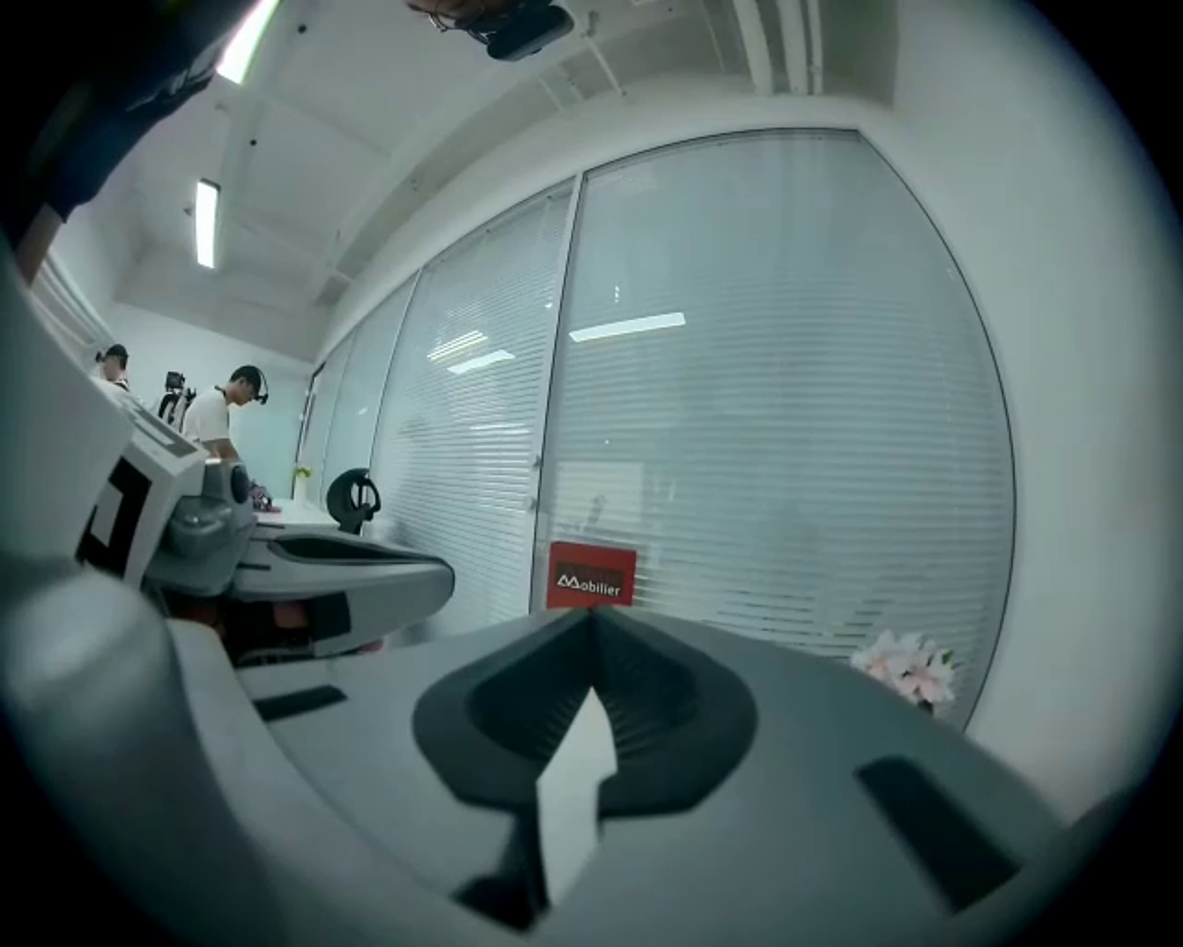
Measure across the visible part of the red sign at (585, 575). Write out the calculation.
Physical size ≈ 17.3 cm
Edge pixels: (547, 573), (634, 579)
Size in pixels = √((634 − 547)² + (579 − 573)²) = 87 px
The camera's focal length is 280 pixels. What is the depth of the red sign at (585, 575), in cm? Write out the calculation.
Depth = focal length × physical size ÷ size in pixels = 280 × 17.3 ÷ 87 = 55.7 cm
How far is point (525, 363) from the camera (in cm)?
76.3
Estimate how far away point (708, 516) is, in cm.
50.2
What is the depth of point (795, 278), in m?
0.454
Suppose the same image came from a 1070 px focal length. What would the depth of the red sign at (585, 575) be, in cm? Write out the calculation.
Depth = focal length × physical size ÷ size in pixels = 1070 × 17.3 ÷ 87 = 212.8 cm
